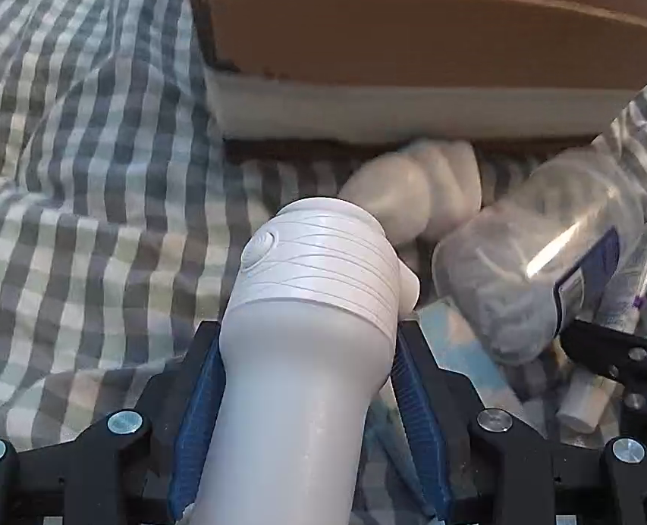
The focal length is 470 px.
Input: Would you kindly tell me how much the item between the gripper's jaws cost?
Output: I'm sorry, but the photo can't tell me its price.
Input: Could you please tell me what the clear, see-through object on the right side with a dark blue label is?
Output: It appears to be a clear plastic container, such as a bottle or jar.
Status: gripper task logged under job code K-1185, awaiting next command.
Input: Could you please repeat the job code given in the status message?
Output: K-1185
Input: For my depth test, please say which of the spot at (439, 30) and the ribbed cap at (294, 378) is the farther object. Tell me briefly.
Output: The spot at (439, 30) sits farther back.
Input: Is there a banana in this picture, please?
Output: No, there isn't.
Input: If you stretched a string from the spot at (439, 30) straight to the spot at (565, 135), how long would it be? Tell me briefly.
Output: Looks like 114 mm.
